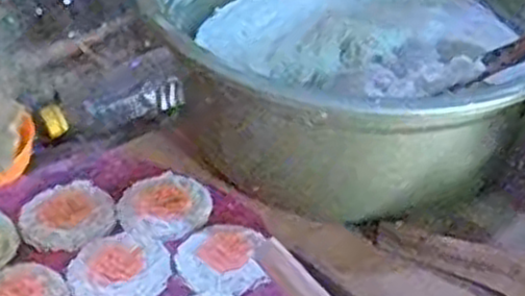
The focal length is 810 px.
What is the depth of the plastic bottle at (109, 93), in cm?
94.4
